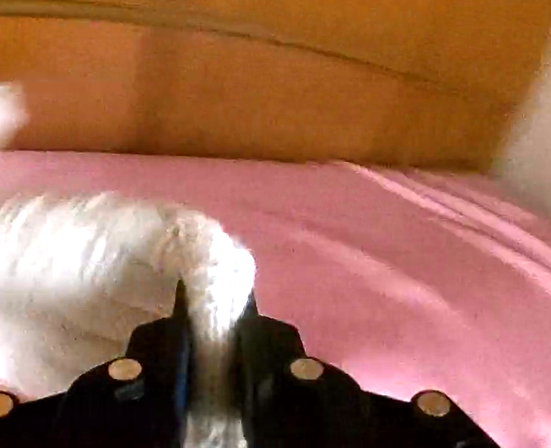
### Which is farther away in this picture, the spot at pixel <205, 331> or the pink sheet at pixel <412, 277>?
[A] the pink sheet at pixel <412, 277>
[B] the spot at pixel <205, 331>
A

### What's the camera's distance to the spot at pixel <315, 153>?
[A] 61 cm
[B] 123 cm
A

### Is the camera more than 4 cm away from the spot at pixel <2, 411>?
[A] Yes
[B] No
A

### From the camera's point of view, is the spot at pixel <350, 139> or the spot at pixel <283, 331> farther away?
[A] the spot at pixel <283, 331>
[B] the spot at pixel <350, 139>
B

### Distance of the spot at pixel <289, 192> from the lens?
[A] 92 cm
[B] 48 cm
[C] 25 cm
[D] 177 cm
B

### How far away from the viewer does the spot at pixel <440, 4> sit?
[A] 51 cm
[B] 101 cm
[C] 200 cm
A

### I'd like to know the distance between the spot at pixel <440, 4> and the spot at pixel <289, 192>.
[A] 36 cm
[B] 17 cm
A

